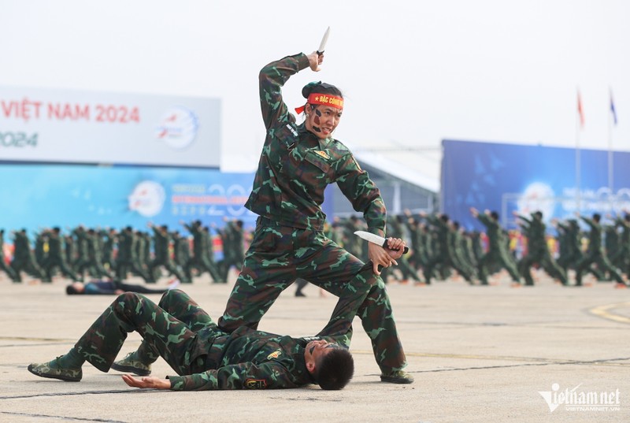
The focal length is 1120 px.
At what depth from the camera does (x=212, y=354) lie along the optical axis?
6160 millimetres

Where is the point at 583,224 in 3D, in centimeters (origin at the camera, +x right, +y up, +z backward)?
(1117, -52, -4659)

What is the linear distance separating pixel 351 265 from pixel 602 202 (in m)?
45.6

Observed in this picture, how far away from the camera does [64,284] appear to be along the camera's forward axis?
29938 millimetres

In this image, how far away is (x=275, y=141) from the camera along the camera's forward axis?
672 cm

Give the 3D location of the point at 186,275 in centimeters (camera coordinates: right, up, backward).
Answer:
(-362, -179, -3150)

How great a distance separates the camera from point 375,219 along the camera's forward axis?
666 cm

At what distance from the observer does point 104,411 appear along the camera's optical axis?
505cm

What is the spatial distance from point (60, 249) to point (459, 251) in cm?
1101

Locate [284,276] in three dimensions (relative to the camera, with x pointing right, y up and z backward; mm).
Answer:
(-179, -386, -6629)

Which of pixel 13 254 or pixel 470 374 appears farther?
pixel 13 254

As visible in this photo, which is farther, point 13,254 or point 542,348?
point 13,254

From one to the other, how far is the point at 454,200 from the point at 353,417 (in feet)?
135

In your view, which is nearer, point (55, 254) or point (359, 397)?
point (359, 397)

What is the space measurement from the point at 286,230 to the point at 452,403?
1627mm

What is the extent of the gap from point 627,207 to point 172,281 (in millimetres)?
33072

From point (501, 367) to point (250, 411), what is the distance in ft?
9.59

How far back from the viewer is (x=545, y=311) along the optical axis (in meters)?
15.5

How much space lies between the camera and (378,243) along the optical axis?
628 cm

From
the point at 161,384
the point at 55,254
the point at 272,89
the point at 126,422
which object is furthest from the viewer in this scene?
the point at 55,254

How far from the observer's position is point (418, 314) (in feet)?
48.6

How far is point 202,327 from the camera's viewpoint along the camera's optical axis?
21.1ft

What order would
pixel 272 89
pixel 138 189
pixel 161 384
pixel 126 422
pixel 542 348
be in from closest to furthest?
pixel 126 422, pixel 161 384, pixel 272 89, pixel 542 348, pixel 138 189
